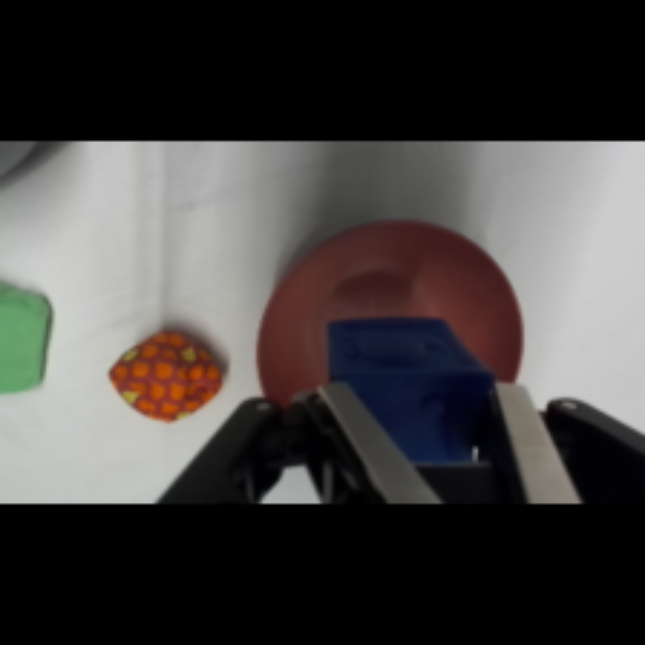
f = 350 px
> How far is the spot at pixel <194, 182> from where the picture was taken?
9.9 inches
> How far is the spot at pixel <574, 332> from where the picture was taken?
11.7 inches
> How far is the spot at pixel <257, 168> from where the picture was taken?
9.9 inches
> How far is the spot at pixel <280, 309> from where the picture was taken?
9.3 inches
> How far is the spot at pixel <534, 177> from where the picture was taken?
10.4 inches
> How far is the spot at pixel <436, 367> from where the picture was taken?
4.6 inches
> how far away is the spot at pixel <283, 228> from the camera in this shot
10.3 inches
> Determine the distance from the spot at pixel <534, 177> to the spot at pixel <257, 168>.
8.1 inches
